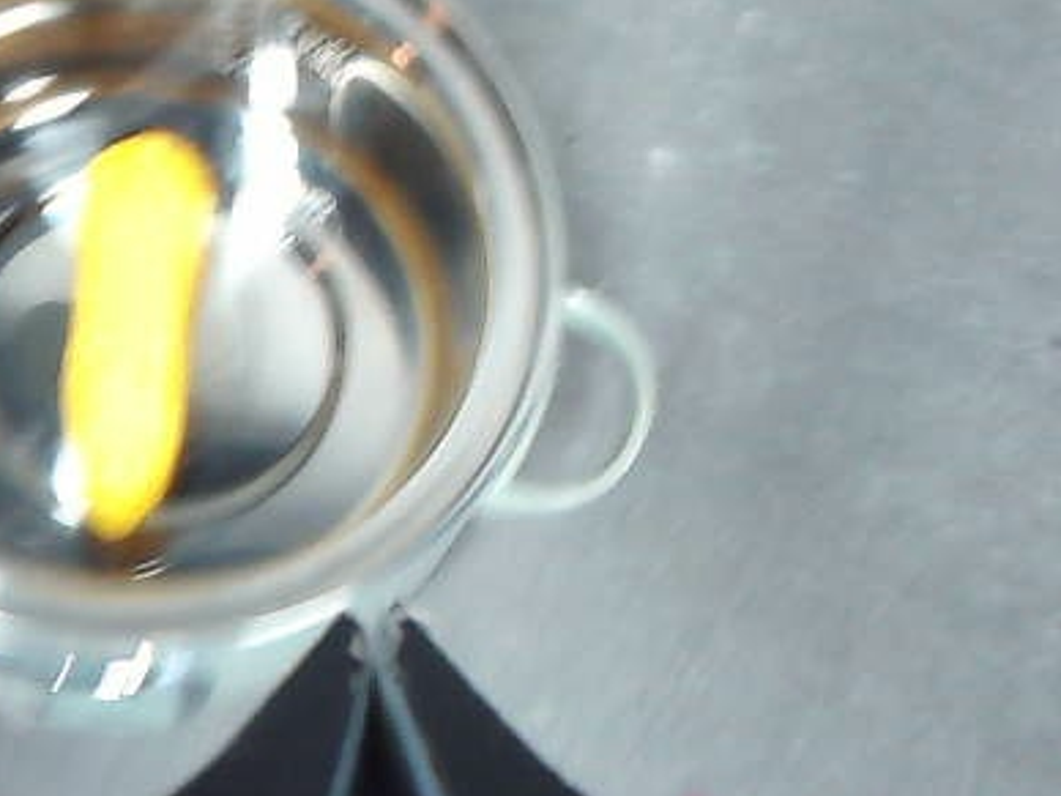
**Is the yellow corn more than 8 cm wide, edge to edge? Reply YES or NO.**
NO

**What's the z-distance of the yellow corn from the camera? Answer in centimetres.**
38.9

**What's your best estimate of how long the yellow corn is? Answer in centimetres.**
13.3

